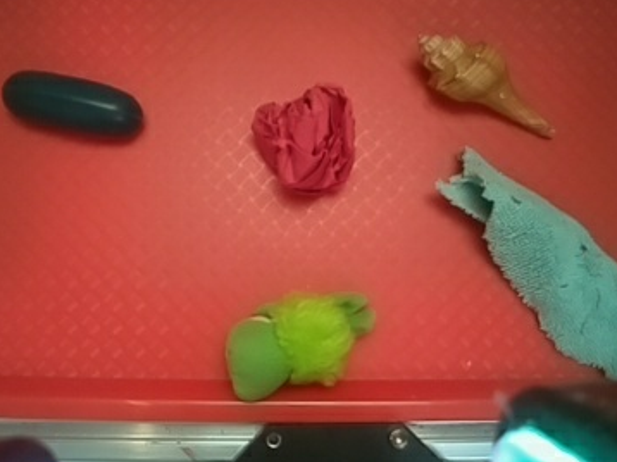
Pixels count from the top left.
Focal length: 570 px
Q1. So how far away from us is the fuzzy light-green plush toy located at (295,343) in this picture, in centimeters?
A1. about 25.5cm

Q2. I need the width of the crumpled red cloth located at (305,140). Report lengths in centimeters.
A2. about 4.8cm

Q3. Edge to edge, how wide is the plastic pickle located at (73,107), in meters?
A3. about 0.027m

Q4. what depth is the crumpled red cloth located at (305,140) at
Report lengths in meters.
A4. about 0.274m

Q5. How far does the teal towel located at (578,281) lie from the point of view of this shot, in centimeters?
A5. about 27.8cm

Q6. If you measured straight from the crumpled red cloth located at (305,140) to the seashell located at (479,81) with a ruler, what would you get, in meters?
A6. about 0.094m

